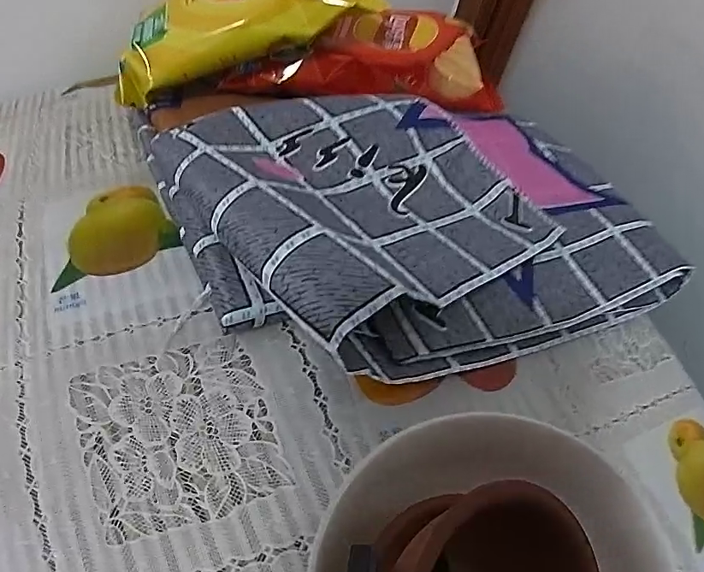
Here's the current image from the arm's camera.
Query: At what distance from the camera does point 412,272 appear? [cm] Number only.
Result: 23.1
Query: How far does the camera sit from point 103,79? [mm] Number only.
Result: 403
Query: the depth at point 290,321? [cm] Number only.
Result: 23.4
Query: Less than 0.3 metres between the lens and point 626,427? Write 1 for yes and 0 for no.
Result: 1
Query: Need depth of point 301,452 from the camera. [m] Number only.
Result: 0.198
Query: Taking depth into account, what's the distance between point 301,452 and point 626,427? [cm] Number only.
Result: 16.4
